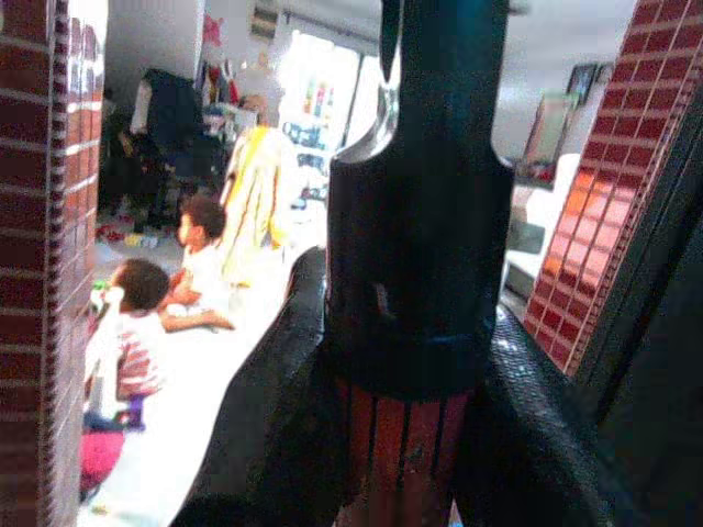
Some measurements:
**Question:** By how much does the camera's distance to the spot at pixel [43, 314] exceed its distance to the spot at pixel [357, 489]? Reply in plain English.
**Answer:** It's 46.4 cm deeper.

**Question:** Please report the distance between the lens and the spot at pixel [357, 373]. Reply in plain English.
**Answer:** Its depth is about 6.0 cm.

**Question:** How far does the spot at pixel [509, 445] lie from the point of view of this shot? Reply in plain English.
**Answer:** The spot at pixel [509, 445] sits about 5.4 cm away.

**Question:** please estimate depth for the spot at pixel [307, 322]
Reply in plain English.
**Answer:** 6.8 cm or so.

